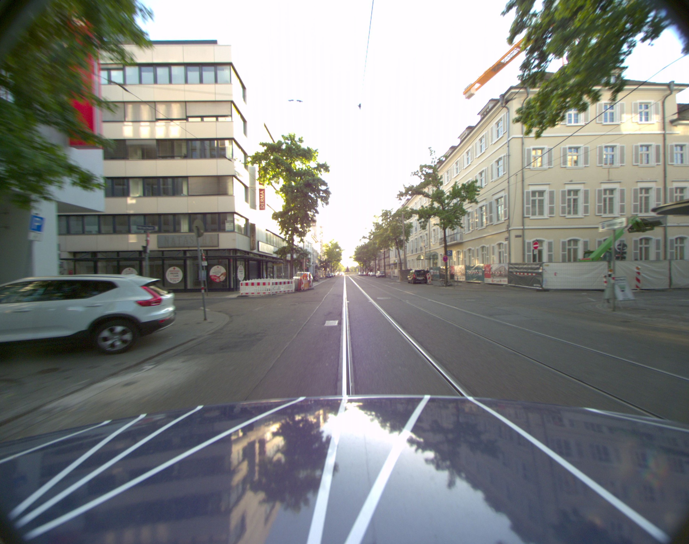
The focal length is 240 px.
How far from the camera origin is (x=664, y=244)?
1973cm

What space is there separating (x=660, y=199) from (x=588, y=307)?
19.5 metres

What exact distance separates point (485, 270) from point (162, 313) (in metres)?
24.9

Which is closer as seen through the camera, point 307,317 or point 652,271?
point 307,317

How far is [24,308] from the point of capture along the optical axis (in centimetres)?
545

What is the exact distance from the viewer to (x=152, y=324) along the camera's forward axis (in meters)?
5.40

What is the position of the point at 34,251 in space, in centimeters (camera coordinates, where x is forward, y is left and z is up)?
(674, 869, 64)

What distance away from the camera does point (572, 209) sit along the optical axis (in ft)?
65.5

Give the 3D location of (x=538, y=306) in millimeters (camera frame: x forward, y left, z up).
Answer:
(10726, -8558, -1393)

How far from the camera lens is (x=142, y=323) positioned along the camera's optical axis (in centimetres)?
525

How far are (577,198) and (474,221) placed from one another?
7938 mm

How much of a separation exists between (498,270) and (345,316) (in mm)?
18108

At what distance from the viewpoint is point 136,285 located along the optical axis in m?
5.59

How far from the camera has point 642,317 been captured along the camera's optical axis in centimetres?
788

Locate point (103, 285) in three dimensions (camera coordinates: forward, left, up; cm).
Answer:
(518, 519, -24)

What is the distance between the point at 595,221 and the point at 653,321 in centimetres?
1753

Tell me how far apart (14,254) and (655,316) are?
19384 millimetres

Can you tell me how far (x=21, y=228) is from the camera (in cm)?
666

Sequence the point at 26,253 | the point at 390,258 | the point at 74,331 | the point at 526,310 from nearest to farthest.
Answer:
the point at 74,331 → the point at 26,253 → the point at 526,310 → the point at 390,258

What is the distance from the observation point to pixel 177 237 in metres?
19.8

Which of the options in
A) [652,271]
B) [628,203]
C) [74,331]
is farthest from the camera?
[628,203]

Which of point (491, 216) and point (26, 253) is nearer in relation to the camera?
point (26, 253)

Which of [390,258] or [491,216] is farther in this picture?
[390,258]
